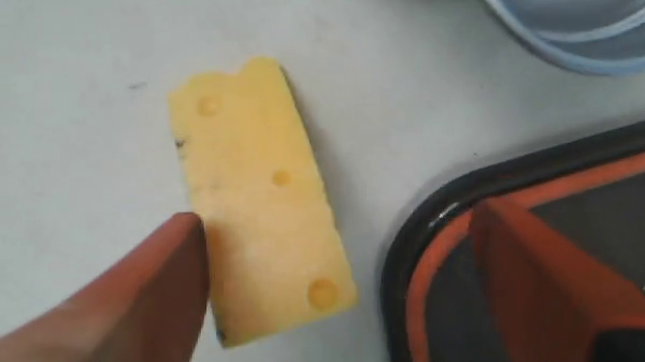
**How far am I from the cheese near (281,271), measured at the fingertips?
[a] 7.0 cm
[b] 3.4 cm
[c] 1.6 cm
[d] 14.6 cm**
c

